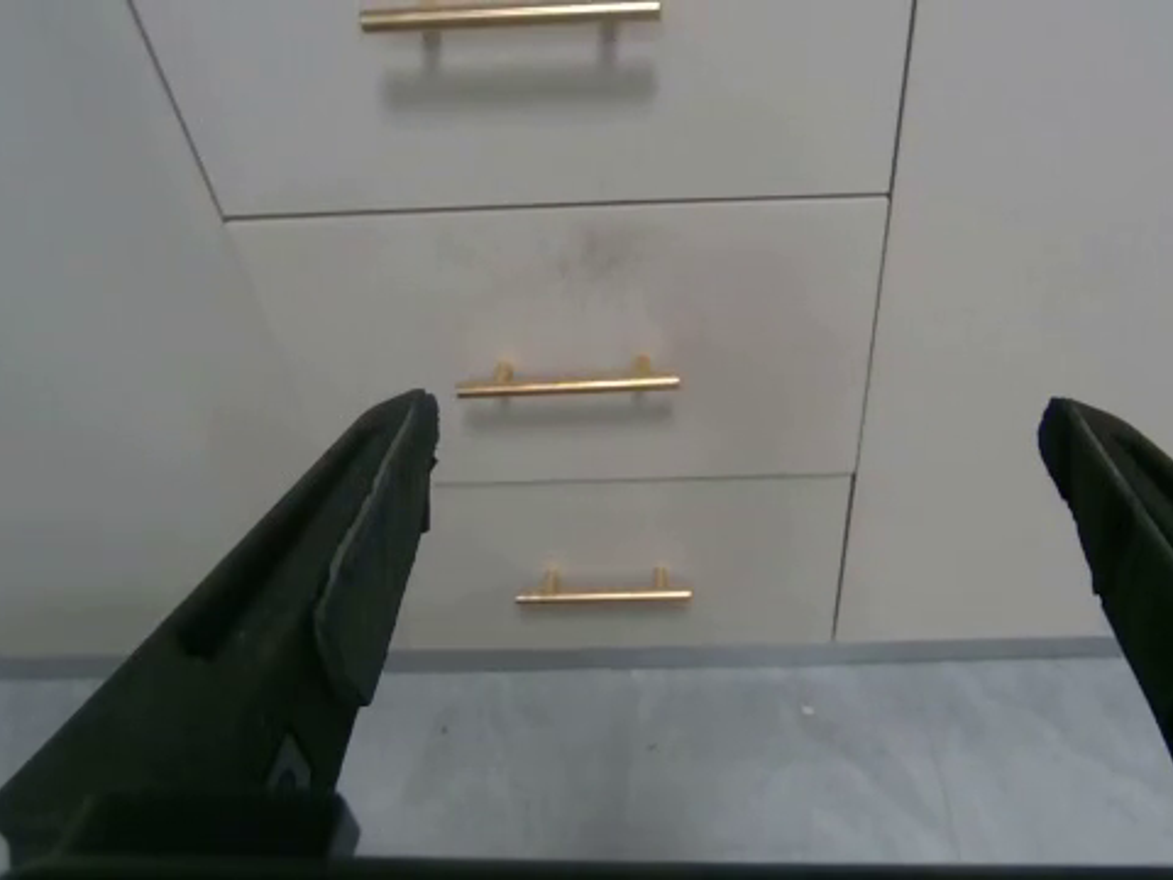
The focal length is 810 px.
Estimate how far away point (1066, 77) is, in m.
0.459
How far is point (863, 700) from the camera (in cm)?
79.4
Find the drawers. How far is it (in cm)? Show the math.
Pixel: (568, 343)
Endpoints: (290, 354), (869, 338)
Apparent size = √((869 − 290)² + (354 − 338)²) = 579 px
Real size ≈ 41.1 cm
Depth = focal length × real size / apparent size = 810 × 41.1 / 579 = 57.5 cm
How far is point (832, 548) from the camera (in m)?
0.731
